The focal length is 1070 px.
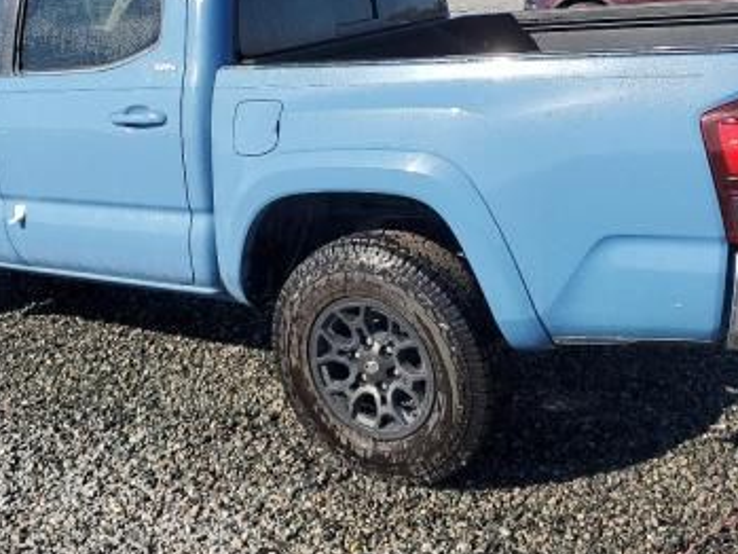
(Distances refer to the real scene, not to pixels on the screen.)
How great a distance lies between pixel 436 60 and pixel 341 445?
1.30 metres

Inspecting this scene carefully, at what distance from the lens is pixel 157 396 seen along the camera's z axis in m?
4.32

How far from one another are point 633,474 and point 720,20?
1.76m

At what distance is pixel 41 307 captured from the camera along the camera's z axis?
5395 mm

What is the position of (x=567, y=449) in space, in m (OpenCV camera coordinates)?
(0.67, 0.58, 3.72)

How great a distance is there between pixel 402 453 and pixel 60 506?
3.77 ft

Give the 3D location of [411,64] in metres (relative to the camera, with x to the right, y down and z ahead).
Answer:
(0.12, -0.63, 3.15)

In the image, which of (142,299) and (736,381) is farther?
(142,299)

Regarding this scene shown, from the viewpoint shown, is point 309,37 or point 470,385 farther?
point 309,37

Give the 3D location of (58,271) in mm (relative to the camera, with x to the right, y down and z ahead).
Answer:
(-1241, -21, 4228)

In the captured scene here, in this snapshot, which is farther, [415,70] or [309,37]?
[309,37]

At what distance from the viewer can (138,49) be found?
377 cm

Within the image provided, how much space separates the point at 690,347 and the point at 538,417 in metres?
0.94

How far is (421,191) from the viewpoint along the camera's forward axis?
3.18 m

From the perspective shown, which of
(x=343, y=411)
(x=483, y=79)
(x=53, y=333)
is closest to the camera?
(x=483, y=79)

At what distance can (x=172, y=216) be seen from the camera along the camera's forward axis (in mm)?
3791

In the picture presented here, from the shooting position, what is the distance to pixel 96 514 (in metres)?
3.48

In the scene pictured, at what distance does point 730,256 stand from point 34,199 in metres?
2.61

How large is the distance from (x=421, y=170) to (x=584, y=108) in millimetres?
520

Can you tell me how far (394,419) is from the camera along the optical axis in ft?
11.4

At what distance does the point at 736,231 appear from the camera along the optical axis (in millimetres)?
2825

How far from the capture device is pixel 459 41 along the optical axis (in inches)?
186

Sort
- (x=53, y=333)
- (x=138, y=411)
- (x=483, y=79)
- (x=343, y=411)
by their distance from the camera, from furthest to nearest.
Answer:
(x=53, y=333)
(x=138, y=411)
(x=343, y=411)
(x=483, y=79)
